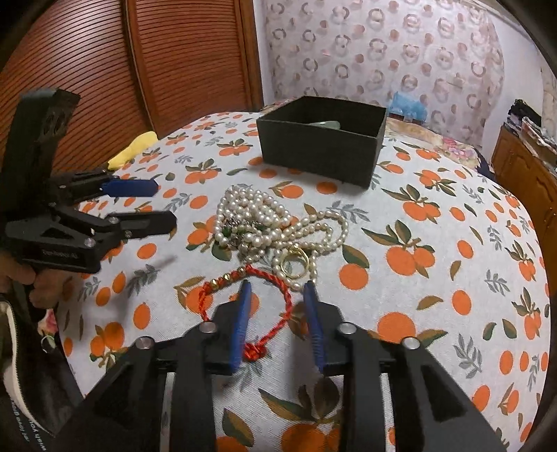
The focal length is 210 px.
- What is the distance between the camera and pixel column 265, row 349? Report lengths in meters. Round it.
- approx. 0.12 meters
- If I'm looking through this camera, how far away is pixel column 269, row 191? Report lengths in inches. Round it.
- approx. 8 inches
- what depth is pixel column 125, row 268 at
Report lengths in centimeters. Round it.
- approx. 16 centimeters
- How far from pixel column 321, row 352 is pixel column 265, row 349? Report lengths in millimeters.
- approx. 58 millimeters
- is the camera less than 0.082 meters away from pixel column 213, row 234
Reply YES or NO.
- NO
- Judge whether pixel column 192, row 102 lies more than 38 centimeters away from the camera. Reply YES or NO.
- YES
